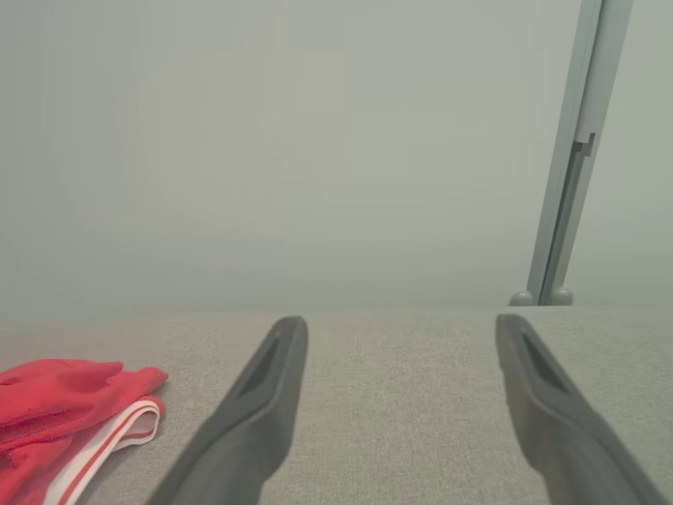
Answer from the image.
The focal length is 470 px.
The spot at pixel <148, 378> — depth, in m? roughly 0.343 m
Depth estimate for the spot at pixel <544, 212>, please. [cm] roughly 72.4 cm
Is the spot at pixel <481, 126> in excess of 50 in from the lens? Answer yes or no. no
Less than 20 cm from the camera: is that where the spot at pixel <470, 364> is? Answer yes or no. no
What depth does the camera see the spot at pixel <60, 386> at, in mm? roughly 286 mm
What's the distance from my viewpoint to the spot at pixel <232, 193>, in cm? roughly 70.5 cm
